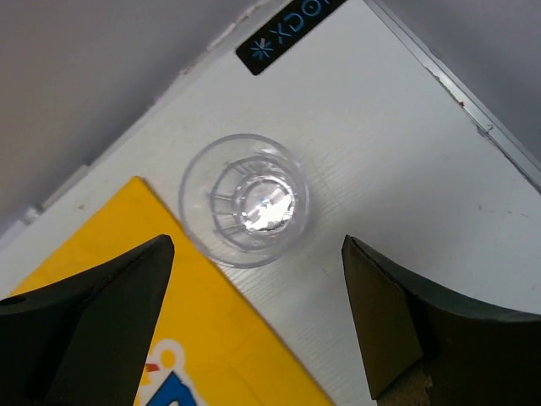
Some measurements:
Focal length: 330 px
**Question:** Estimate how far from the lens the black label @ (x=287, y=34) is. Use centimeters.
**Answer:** ~29.7 centimeters

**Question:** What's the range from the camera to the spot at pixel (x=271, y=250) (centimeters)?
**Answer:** ~29.0 centimeters

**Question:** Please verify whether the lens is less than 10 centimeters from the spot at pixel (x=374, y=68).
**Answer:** no

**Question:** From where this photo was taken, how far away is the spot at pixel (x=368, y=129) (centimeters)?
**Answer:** ~28.2 centimeters

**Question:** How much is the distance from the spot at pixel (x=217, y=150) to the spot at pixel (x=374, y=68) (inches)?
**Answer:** ~6.1 inches

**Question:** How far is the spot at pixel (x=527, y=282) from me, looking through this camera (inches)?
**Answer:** ~10.2 inches

